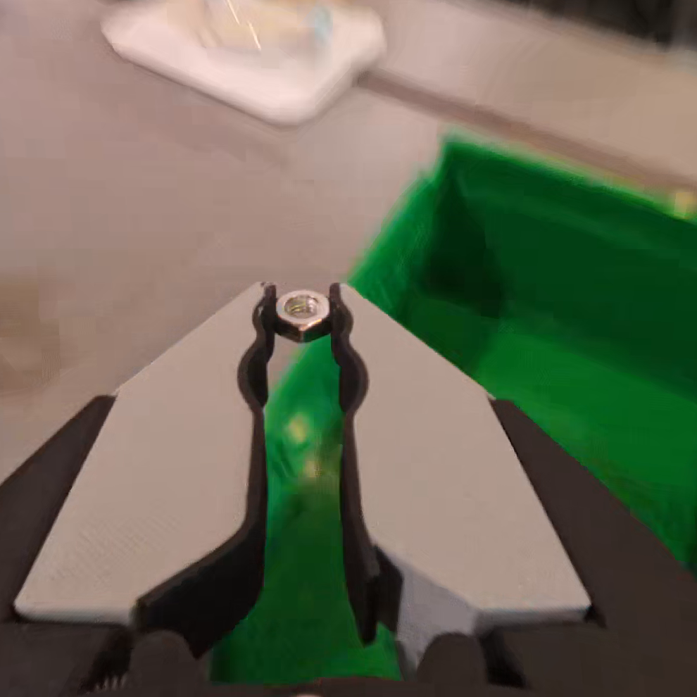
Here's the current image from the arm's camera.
The small silver hex nut seen at (300, 313) is how far from the camera in cm? ~13.4 centimetres.
Give me the range from the camera to the green bin seen at (653, 398). (in cm) ~33.8 centimetres.
Work out whether the spot at pixel (550, 185) or the spot at pixel (641, 639) is the more distant one. The spot at pixel (550, 185).
